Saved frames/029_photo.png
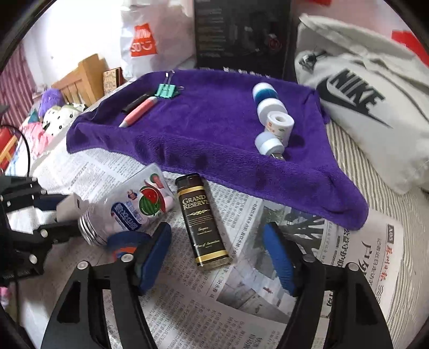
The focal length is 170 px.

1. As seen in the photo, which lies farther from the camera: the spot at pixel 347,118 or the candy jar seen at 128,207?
The spot at pixel 347,118
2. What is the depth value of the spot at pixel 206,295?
About 3.6 inches
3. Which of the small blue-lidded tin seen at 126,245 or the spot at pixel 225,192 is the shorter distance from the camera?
The small blue-lidded tin seen at 126,245
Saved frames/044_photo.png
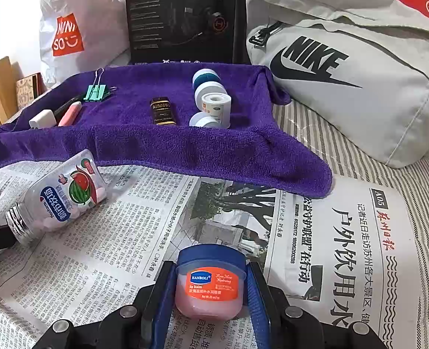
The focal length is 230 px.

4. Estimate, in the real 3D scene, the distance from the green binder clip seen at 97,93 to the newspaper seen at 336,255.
About 13.9 inches
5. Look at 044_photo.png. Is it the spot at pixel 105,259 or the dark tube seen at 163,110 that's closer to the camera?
The spot at pixel 105,259
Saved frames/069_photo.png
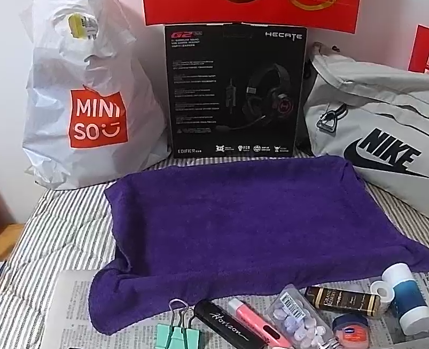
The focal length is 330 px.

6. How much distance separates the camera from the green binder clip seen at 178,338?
About 10.7 inches
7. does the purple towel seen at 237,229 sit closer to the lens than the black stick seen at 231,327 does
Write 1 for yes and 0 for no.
0
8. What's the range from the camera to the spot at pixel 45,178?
About 19.6 inches
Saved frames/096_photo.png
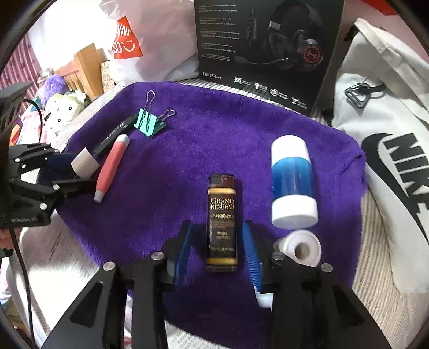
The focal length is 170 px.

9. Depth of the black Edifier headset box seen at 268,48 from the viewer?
About 6.3 inches
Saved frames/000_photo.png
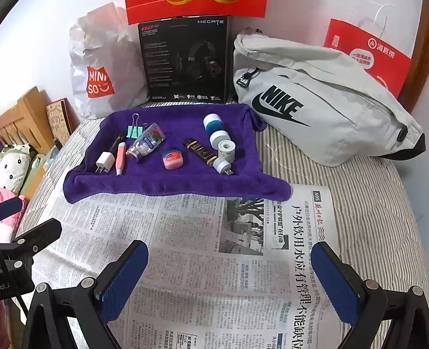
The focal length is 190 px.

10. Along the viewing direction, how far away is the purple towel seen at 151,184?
About 11.1 inches
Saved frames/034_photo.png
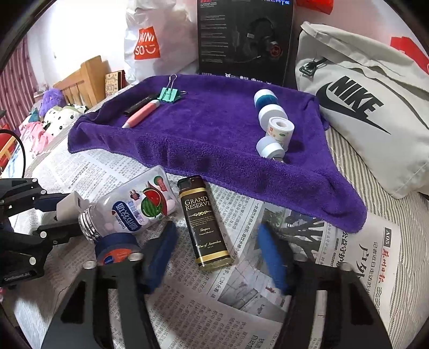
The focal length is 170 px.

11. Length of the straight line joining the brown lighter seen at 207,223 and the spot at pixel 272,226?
About 2.0 inches
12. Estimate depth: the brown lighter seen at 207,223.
About 4.6 inches
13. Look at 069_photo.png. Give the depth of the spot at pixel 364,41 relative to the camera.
About 21.3 inches
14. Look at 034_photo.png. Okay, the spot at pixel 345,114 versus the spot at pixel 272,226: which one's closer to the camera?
The spot at pixel 272,226
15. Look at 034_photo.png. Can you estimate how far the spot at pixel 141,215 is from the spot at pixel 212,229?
About 2.0 inches
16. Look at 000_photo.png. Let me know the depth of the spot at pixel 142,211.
About 11.1 inches
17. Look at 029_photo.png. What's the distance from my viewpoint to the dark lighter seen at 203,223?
About 4.5 inches
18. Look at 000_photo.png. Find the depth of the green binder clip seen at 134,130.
About 15.2 inches
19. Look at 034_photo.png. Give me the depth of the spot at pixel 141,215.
About 4.3 inches
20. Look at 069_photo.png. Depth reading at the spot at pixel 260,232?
About 15.8 inches
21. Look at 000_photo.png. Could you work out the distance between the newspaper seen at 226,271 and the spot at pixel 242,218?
About 3.1 inches
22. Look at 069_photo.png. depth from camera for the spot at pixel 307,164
About 19.4 inches
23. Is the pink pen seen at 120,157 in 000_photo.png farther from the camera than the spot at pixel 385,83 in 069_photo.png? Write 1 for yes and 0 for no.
0
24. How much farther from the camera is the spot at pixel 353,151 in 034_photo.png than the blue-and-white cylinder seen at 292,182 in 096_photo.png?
3.2 inches
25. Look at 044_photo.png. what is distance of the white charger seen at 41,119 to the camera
About 9.0 inches
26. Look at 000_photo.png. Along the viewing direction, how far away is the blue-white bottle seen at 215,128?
About 13.7 inches
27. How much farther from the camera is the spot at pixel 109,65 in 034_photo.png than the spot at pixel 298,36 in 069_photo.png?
3.7 inches
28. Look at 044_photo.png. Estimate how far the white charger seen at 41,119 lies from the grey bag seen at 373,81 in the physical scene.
About 15.2 inches
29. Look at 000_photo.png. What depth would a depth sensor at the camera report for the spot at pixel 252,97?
About 15.4 inches
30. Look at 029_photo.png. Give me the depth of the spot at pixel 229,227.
About 4.8 inches
